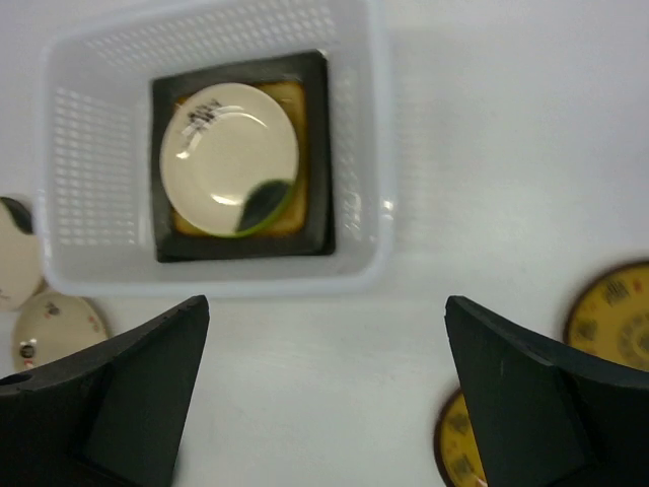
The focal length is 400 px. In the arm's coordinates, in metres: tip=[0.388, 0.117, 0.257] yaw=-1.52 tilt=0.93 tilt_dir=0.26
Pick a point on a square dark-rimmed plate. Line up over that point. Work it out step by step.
Square dark-rimmed plate: at (309, 237)
Spot straight below the gripper: (396, 283)
Offset right in the picture ≈ -0.079 m
Offset up in the picture ≈ 0.046 m
Picture right, in the arm's axes = (cos(yaw), sin(yaw)) = (cos(-1.52), sin(-1.52)) = (0.051, -0.999)
Picture up, in the arm's axes = (-sin(yaw), cos(yaw)) = (0.999, 0.051)
Move = offset right × picture right + offset up × picture up = -0.079 × (0.051, -0.999) + 0.046 × (0.999, 0.051) = (0.042, 0.081) m
New position = tip + move = (0.388, 0.117) + (0.042, 0.081) = (0.430, 0.198) m
Distance to move = √(0.042² + 0.081²) = 0.091 m
Lined up to begin with (within 0.02 m)? 0.091 ≥ 0.02, so no
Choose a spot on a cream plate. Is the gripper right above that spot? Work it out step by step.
Cream plate: at (228, 156)
Spot straight below the gripper: (396, 283)
Offset right in the picture ≈ -0.163 m
Offset up in the picture ≈ 0.132 m
Picture right, in the arm's axes = (cos(yaw), sin(yaw)) = (cos(-1.52), sin(-1.52)) = (0.051, -0.999)
Picture up, in the arm's axes = (-sin(yaw), cos(yaw)) = (0.999, 0.051)
Move = offset right × picture right + offset up × picture up = -0.163 × (0.051, -0.999) + 0.132 × (0.999, 0.051) = (0.124, 0.170) m
New position = tip + move = (0.388, 0.117) + (0.124, 0.170) = (0.512, 0.287) m
Distance to move = √(0.124² + 0.170²) = 0.210 m
Lined up (within 0.02 m)? 0.210 ≥ 0.02, so no
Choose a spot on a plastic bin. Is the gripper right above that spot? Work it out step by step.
Plastic bin: at (99, 66)
Spot straight below the gripper: (396, 283)
Offset right in the picture ≈ -0.295 m
Offset up in the picture ≈ 0.230 m
Picture right, in the arm's axes = (cos(yaw), sin(yaw)) = (cos(-1.52), sin(-1.52)) = (0.051, -0.999)
Picture up, in the arm's axes = (-sin(yaw), cos(yaw)) = (0.999, 0.051)
Move = offset right × picture right + offset up × picture up = -0.295 × (0.051, -0.999) + 0.230 × (0.999, 0.051) = (0.215, 0.306) m
New position = tip + move = (0.388, 0.117) + (0.215, 0.306) = (0.603, 0.423) m
Distance to move = √(0.215² + 0.306²) = 0.374 m
Lined up (within 0.02 m)? 0.374 ≥ 0.02, so no
